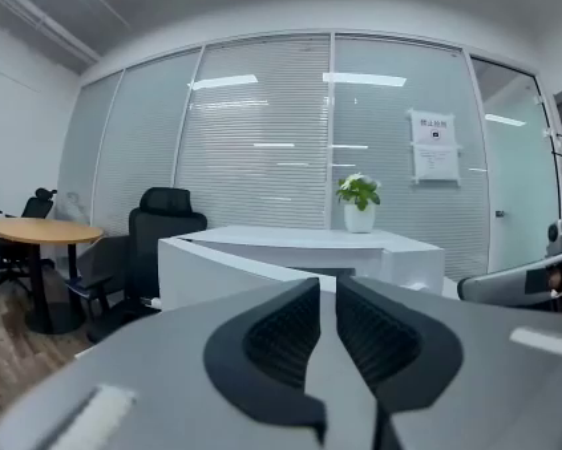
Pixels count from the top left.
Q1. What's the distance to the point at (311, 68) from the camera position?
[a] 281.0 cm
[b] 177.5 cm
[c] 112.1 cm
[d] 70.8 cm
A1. [c] 112.1 cm

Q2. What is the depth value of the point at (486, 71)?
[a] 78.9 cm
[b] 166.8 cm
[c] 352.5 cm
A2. [a] 78.9 cm

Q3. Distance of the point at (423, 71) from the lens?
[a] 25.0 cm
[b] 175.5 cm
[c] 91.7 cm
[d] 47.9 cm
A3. [c] 91.7 cm

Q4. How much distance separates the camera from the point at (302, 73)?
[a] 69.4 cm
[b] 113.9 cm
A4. [b] 113.9 cm

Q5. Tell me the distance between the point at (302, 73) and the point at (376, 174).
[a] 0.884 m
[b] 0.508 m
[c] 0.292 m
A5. [a] 0.884 m

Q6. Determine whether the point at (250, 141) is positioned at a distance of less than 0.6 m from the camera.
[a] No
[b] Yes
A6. [a] No

